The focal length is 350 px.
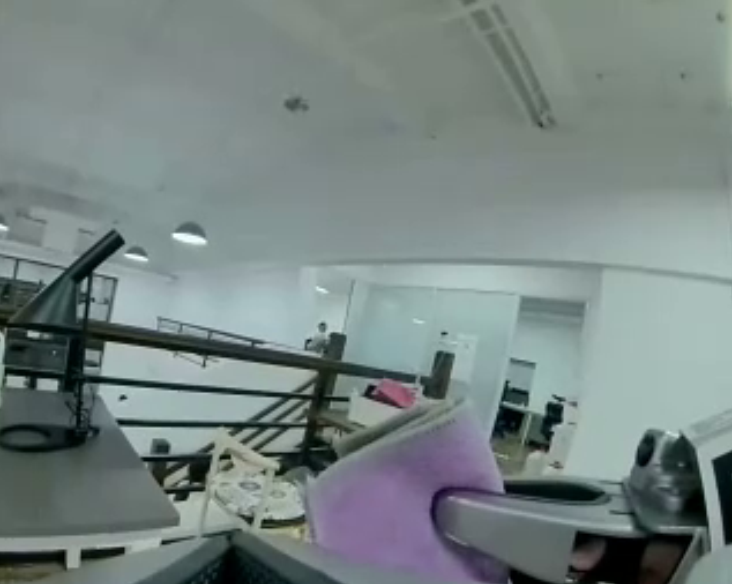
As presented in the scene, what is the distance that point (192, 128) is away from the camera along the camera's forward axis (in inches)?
143.03

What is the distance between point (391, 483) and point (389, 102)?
12.781 feet

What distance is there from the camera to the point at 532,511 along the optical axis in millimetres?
151

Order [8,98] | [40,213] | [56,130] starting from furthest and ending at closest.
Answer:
1. [40,213]
2. [56,130]
3. [8,98]

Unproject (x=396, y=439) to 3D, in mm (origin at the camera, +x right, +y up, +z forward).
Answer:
(20, -80, 186)

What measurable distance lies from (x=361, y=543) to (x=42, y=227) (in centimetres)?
745.8

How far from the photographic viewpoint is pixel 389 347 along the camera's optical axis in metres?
5.61

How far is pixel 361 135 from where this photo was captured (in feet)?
13.20

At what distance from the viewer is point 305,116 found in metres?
3.67

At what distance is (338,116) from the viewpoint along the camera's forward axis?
370.7 cm

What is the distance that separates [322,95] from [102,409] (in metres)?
3.51

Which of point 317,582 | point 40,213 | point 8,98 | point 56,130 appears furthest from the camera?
point 40,213

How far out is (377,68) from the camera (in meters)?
3.08

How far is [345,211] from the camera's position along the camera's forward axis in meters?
4.56

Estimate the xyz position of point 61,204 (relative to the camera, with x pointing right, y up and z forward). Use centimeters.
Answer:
(-498.8, 181.1, 446.6)

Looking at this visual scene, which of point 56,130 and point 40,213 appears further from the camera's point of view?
point 40,213

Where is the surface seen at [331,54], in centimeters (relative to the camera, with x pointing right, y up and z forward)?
(-16.9, 209.1, 291.0)

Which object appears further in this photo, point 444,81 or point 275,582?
point 444,81

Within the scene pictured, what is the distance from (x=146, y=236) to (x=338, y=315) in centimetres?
392.0

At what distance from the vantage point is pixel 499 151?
3.76m

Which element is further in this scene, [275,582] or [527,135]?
[527,135]

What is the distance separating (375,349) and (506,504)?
18.415 feet

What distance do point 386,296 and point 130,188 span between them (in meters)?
4.44
